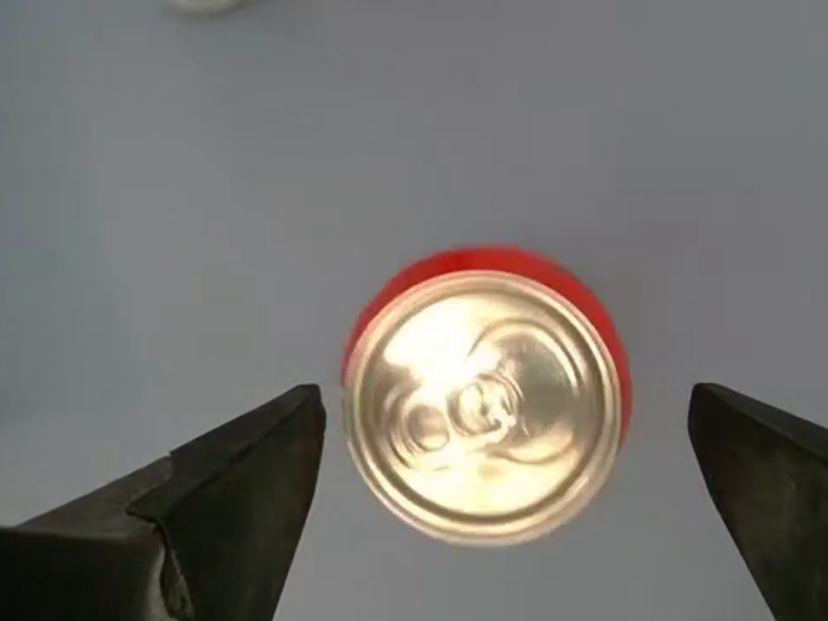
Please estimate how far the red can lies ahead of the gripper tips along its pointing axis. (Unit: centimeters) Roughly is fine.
approx. 1 cm
